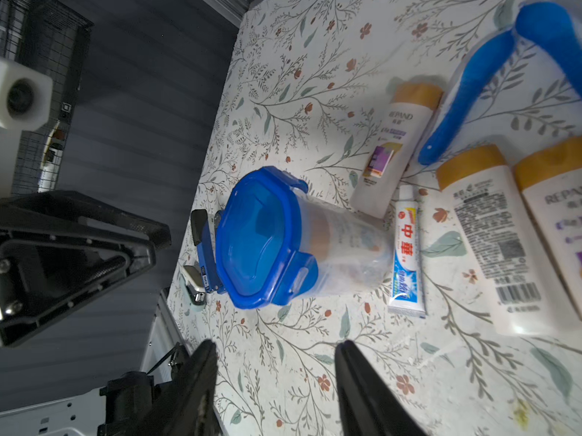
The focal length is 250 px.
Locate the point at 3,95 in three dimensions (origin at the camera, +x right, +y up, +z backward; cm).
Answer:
(-13.5, 5.4, -10.8)

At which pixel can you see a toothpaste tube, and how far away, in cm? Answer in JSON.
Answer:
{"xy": [407, 256], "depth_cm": 22.2}

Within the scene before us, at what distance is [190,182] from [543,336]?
685 millimetres

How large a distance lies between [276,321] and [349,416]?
0.292 meters

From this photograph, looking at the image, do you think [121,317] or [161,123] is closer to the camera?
[161,123]

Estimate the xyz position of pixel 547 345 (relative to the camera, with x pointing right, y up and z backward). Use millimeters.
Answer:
(162, -75, -167)

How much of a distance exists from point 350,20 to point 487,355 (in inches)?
14.82

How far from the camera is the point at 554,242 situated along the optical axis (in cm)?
15.6

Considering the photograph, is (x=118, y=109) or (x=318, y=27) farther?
(x=118, y=109)

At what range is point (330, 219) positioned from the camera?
176mm

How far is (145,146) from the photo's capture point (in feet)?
1.896

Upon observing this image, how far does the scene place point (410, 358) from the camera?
21.9 cm

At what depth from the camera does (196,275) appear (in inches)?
20.14

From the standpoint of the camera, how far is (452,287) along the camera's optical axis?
207 mm

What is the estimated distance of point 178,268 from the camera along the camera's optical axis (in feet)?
2.016

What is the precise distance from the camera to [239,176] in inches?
18.68

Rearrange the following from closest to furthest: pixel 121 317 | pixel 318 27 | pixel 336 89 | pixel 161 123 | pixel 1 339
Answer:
pixel 1 339, pixel 336 89, pixel 318 27, pixel 161 123, pixel 121 317

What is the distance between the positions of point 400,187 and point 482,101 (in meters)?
0.089
